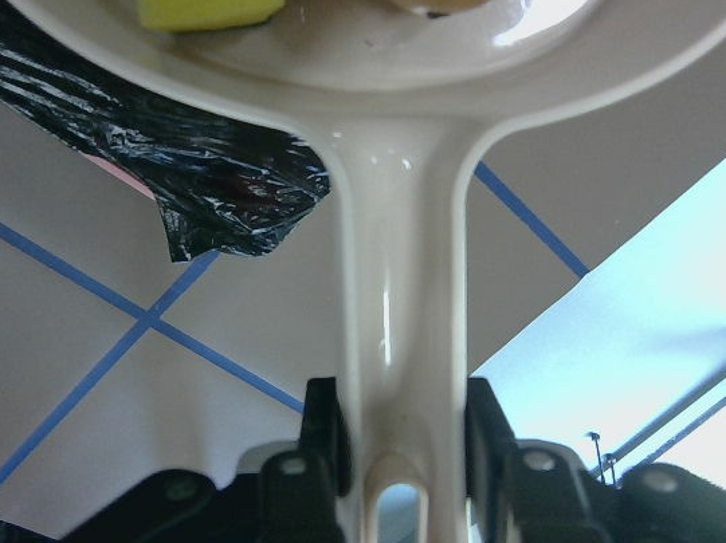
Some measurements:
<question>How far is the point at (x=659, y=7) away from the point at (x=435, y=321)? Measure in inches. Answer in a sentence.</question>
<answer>A string stretched from the point at (x=659, y=7) to the point at (x=435, y=321) would measure 4.2 inches.</answer>
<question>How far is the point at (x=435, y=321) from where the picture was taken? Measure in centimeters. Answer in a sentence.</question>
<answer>The point at (x=435, y=321) appears at a camera distance of 14.4 centimeters.</answer>
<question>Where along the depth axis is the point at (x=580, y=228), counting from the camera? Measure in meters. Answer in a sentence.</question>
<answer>In camera coordinates, the point at (x=580, y=228) has a depth of 0.479 meters.</answer>
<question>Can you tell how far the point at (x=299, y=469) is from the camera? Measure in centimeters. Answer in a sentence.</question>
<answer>The range from the camera to the point at (x=299, y=469) is 11.0 centimeters.</answer>
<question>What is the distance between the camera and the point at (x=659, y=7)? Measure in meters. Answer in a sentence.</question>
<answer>In camera coordinates, the point at (x=659, y=7) has a depth of 0.169 meters.</answer>
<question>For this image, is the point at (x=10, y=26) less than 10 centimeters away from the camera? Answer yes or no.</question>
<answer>no</answer>
